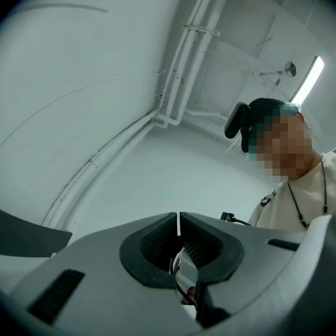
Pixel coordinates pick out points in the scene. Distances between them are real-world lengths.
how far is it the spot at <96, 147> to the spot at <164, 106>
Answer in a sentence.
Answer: The straight-line distance between the spot at <96, 147> and the spot at <164, 106> is 1.36 meters.
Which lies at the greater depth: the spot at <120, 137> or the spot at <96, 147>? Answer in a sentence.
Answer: Of the spot at <120, 137> and the spot at <96, 147>, the one sitting further away is the spot at <120, 137>.
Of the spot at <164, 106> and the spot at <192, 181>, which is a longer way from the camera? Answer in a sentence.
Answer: From the camera's viewpoint, the farther of the spot at <164, 106> and the spot at <192, 181> is the spot at <164, 106>.
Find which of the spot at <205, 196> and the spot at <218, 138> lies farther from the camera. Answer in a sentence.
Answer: Of the spot at <205, 196> and the spot at <218, 138>, the more remote from the camera is the spot at <218, 138>.
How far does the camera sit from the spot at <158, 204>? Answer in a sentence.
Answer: The camera is separated from the spot at <158, 204> by 1.03 meters.
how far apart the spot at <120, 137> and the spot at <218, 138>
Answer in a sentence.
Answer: Going straight from the spot at <120, 137> to the spot at <218, 138> covers 1.97 meters.
